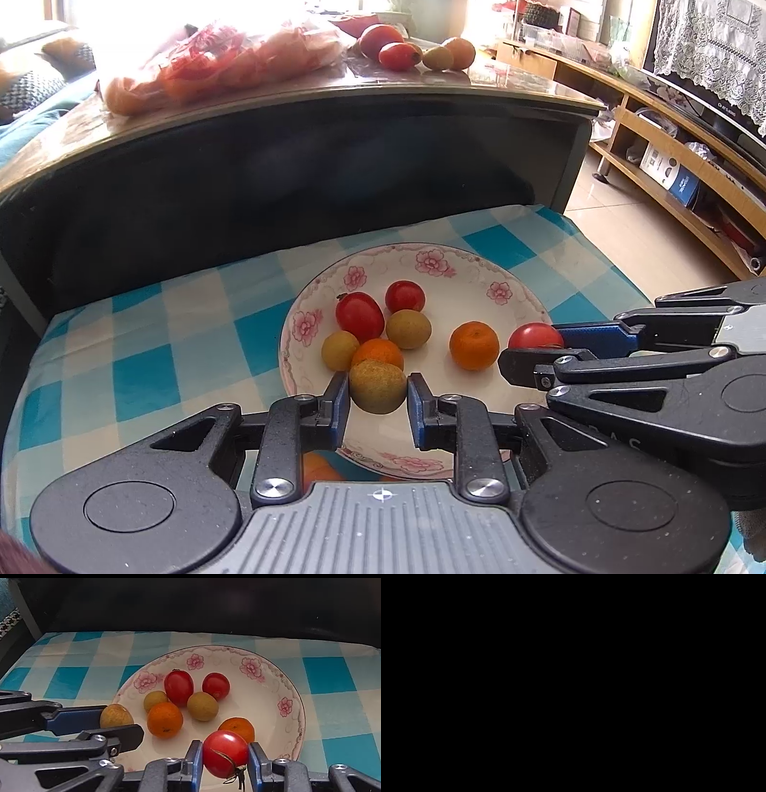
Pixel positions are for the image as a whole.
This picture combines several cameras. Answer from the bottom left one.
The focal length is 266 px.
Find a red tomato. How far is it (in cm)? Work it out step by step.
Pixel: (225, 752)
Edges: (223, 778), (227, 730)
Size in the image = sqrt((227 - 223)^2 + (778 - 730)^2) = 48 px
True size ≈ 2.6 cm
Depth = focal length * true size / size in the image = 266 * 2.6 / 48 = 14.4 cm
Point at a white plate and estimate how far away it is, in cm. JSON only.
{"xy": [277, 670], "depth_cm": 25.6}
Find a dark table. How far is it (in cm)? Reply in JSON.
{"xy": [227, 582], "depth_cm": 28.3}
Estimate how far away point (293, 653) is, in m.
0.315
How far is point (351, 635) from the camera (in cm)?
31.0
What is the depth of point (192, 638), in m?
0.342
